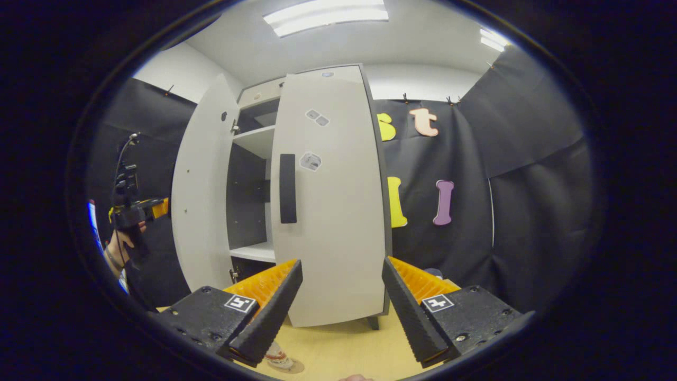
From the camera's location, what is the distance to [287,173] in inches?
12.77

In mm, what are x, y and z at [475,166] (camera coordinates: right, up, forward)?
(810, 187, 752)

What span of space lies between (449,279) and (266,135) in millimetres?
1307

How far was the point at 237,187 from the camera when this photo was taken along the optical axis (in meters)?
0.559

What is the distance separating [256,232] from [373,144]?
0.618 metres

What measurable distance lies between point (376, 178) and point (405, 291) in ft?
1.077

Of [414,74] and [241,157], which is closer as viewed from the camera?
[241,157]

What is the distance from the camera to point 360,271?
1.158ft

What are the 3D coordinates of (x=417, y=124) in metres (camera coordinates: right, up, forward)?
(0.481, 0.492, 0.877)

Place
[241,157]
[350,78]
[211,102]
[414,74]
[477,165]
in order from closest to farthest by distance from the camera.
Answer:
[211,102] → [350,78] → [241,157] → [477,165] → [414,74]

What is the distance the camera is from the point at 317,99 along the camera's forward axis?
0.377 m

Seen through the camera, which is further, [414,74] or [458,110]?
[414,74]

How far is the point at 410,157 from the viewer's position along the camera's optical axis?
0.855 m

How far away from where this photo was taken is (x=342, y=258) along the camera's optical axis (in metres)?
0.347

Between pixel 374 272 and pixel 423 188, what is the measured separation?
65.9cm

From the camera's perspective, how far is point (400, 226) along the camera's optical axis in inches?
33.67

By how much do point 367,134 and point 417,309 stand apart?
417 mm

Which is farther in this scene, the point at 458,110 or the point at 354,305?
the point at 458,110

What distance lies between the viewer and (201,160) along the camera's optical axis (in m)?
0.352

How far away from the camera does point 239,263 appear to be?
50.9cm

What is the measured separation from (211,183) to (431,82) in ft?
5.341

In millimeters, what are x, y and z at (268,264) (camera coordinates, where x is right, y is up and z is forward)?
(-331, -368, 681)

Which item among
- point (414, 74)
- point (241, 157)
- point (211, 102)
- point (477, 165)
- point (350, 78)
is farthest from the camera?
point (414, 74)
